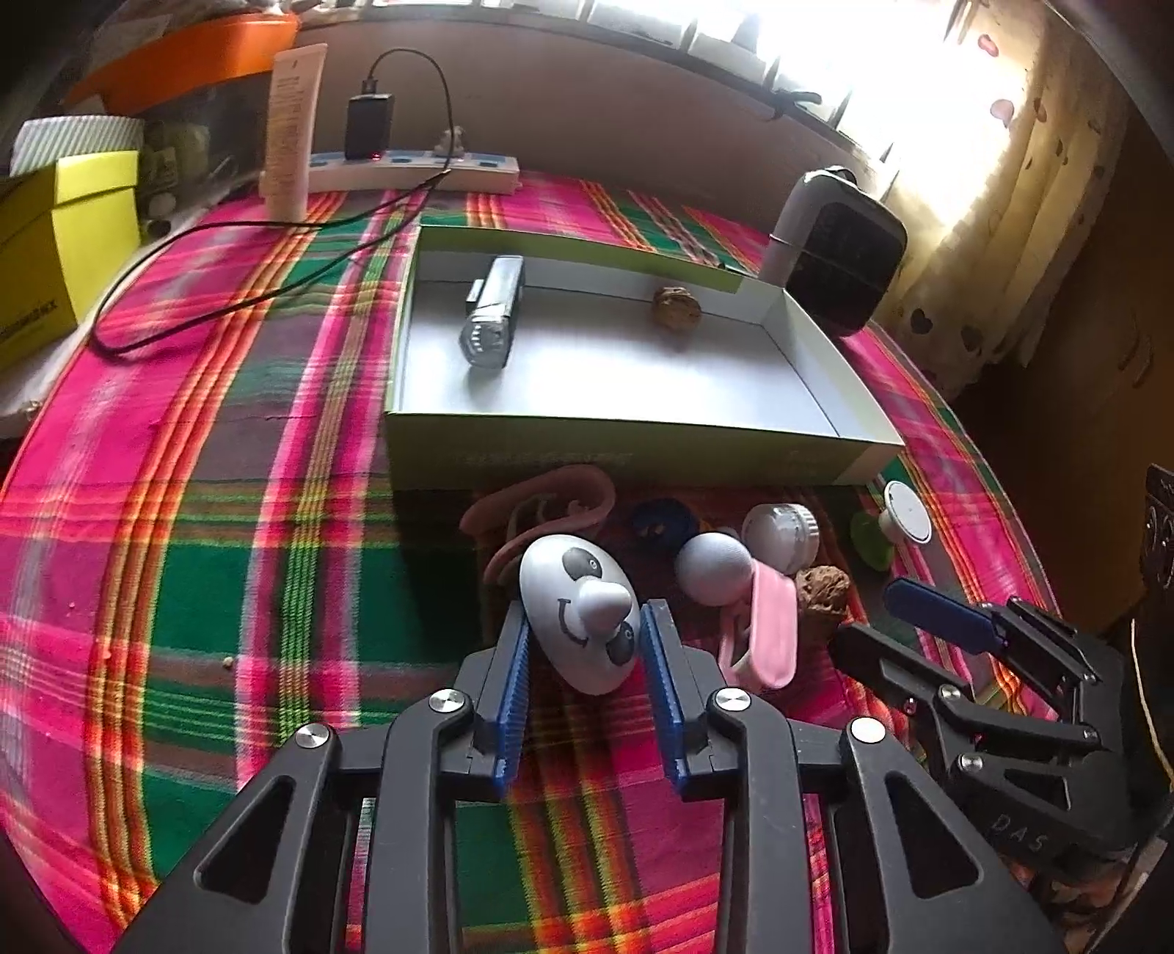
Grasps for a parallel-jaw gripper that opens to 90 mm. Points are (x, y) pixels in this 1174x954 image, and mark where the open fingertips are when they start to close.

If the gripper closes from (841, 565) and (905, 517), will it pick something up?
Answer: Yes

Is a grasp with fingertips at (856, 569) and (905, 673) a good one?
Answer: No

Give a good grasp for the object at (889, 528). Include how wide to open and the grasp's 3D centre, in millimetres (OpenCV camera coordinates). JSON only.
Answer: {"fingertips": [[850, 500], [905, 576]], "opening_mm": 48, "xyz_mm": [142, 19, 187]}

